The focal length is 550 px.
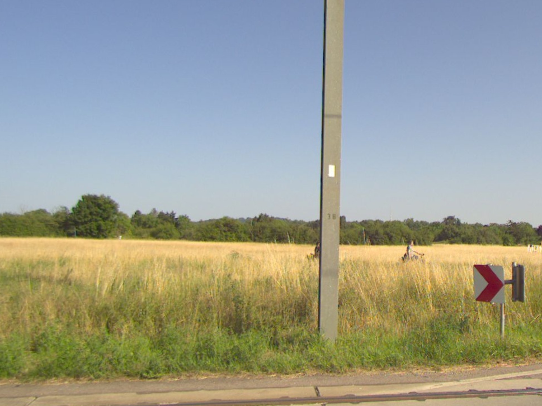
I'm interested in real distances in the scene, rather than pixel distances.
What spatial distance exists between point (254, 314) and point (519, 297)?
4443 mm

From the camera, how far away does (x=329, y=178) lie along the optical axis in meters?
6.91

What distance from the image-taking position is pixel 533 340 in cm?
677

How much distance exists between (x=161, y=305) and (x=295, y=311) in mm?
1886

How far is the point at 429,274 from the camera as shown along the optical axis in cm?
934

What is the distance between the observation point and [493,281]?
276 inches

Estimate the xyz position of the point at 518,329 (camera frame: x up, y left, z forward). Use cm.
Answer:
(-180, -366, 762)

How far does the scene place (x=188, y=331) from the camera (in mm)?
7679

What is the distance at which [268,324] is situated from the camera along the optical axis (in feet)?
26.4

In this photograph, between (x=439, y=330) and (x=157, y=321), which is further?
(x=157, y=321)

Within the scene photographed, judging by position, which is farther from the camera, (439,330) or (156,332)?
(156,332)

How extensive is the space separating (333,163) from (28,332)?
14.1 feet

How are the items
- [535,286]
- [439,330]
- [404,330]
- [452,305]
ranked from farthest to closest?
[535,286], [452,305], [404,330], [439,330]

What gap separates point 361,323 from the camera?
25.2 feet

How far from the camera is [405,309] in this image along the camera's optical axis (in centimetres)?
824

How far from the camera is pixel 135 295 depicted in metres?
8.20

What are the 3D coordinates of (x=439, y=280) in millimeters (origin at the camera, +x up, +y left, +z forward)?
(-1303, -2949, 9284)

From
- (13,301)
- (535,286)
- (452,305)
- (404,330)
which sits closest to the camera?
(404,330)

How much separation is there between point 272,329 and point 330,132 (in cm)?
288

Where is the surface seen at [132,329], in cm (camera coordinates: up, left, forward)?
(-164, 183, 780)

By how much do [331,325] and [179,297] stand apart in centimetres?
281

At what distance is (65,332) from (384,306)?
4352 mm

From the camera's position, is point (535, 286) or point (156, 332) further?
point (535, 286)
